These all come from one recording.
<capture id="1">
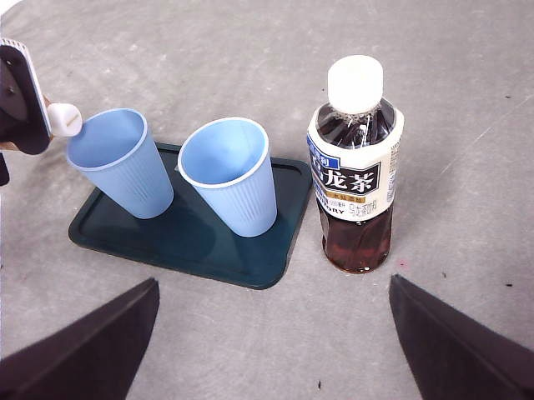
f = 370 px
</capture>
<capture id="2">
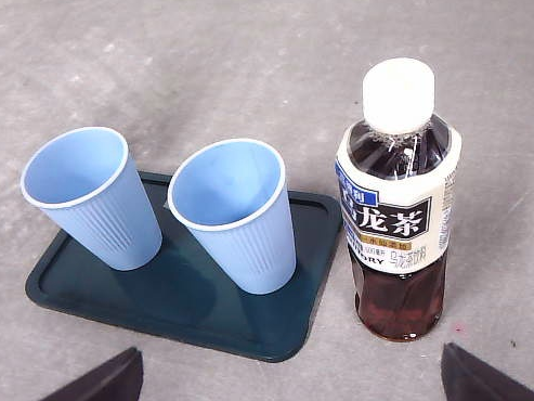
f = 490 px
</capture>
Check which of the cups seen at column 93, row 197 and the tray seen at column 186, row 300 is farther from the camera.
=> The tray.
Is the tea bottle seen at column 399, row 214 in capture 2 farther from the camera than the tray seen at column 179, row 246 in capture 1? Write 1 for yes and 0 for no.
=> 0
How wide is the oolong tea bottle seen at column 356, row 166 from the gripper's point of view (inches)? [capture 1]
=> Around 2.2 inches.
